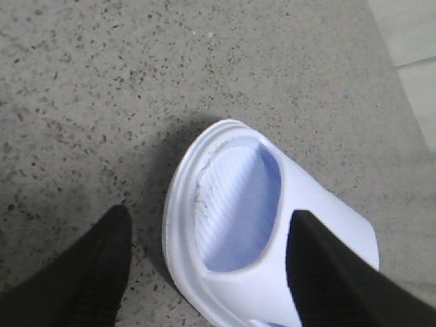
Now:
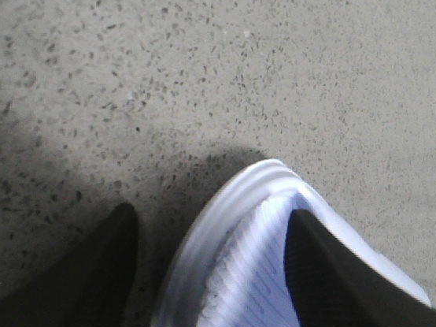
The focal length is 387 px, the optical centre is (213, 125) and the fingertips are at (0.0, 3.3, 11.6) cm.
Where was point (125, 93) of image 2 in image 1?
[128, 71]
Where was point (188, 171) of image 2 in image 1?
[177, 130]
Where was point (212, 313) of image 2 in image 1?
[206, 221]
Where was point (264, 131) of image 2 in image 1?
[232, 106]
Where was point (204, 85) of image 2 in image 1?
[183, 69]
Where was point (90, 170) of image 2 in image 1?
[110, 121]
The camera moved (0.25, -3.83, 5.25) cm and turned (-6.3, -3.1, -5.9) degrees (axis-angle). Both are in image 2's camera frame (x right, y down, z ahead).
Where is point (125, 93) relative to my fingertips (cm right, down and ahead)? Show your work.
Match in image 1: (128, 71)
Lens distortion: small
With the camera's turn undone = (128, 71) rotated by (6.3, 3.1, 5.9) degrees = (156, 20)
Disparity in y = 20 - 93 = -73 px
Pixels from centre = 20 - 125 = -105 px
Depth = (focal length * move down - pixels from centre * move ahead) / disparity = (387 * (-3.83) - (-105) * 5.25) / (-73) = (-1482.21 - (-551.25)) / (-73) = -930.96 / (-73) = 12.8 cm
Right of the camera = (x - centre x) * depth / focal length = (125 - 213) * 12.8 / 387 = -2.9 cm
Down from the camera = (y - centre y) * depth / focal length = (93 - 125) * 12.8 / 387 = -1.1 cm
From the fingertips = (right, down, depth) - fingertips = (-2.9, -1.1, 12.8) - (0.0, 3.3, 11.6) = (-2.9, -4.4, 1.2) cm
Between the fingers? no
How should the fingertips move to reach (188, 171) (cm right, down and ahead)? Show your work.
Match in image 1: (177, 130)
Lens distortion: small
With the camera's turn undone = (177, 130) rotated by (6.3, 3.1, 5.9) degrees = (200, 85)
Disparity in y = 85 - 171 = -86 px
Pixels from centre = 85 - 125 = -40 px
Depth = (focal length * move down - pixels from centre * move ahead) / disparity = (387 * (-3.83) - (-40) * 5.25) / (-86) = (-1482.21 - (-210)) / (-86) = -1272.21 / (-86) = 14.8 cm
Right of the camera = (x - centre x) * depth / focal length = (188 - 213) * 14.8 / 387 = -1.0 cm
Down from the camera = (y - centre y) * depth / focal length = (171 - 125) * 14.8 / 387 = 1.8 cm
From the fingertips = (right, down, depth) - fingertips = (-1.0, 1.8, 14.8) - (0.0, 3.3, 11.6) = (-1.0, -1.5, 3.2) cm
Between the fingers? no
